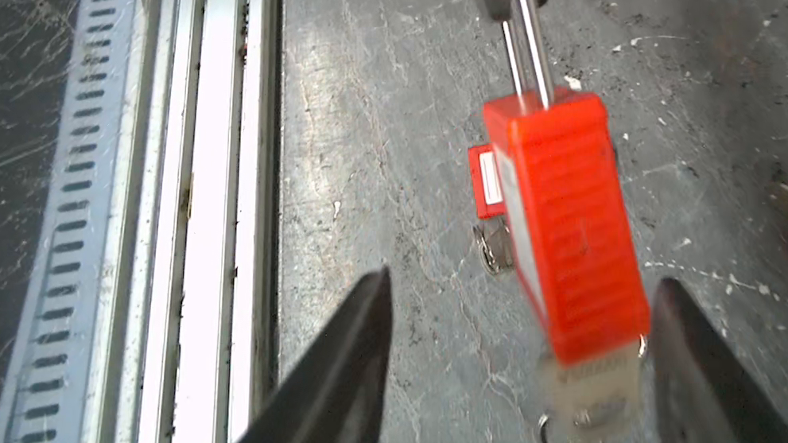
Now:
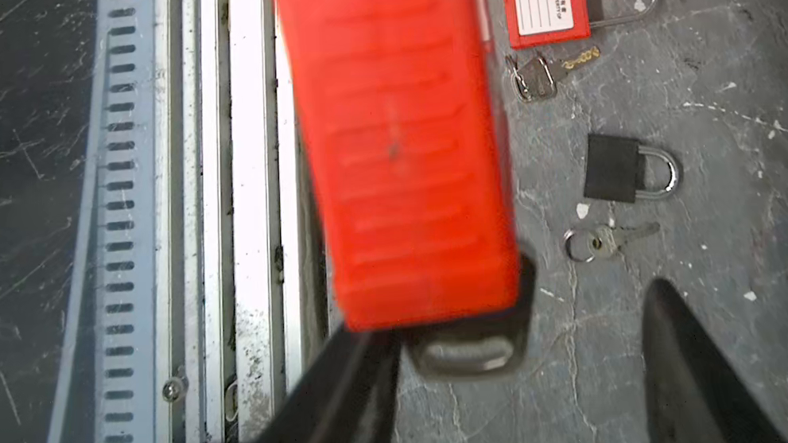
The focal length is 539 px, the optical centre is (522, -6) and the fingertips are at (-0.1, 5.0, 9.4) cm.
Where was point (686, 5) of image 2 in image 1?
[637, 165]
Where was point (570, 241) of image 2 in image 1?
[545, 427]
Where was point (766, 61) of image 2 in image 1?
[714, 215]
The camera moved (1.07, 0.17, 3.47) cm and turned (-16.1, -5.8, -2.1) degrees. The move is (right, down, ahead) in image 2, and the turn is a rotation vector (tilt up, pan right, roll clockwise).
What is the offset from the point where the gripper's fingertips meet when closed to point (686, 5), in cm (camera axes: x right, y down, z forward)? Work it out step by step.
Match in image 1: (637, 165)
Lens distortion: small, but non-square pixels can throw off triangulation
Estimated depth ≈ 30.8 cm
Right of the camera = (x − centre x) × depth ÷ focal length = (686 − 522) × 30.8 ÷ 539 = 9.4 cm
Down from the camera = (y − centre y) × depth ÷ focal length = (5 − (-6)) × 30.8 ÷ 539 = 0.6 cm
From the fingertips = (right, down, depth) − fingertips = (9.4, 0.6, 30.8) − (-0.1, 5.0, 9.4) = (9.5, -4.4, 21.4) cm
Would the fingertips close on that exact spot? no
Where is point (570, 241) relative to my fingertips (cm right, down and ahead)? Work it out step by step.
Match in image 1: (545, 427)
Lens distortion: small, but non-square pixels can throw off triangulation
Estimated depth ≈ 29.9 cm
Right of the camera ≈ 2.7 cm
Down from the camera ≈ 12.8 cm
From the fingertips = (right, down, depth) − fingertips = (2.7, 12.8, 29.9) − (-0.1, 5.0, 9.4) = (2.8, 7.8, 20.5) cm
Would the fingertips close on that exact spot? no
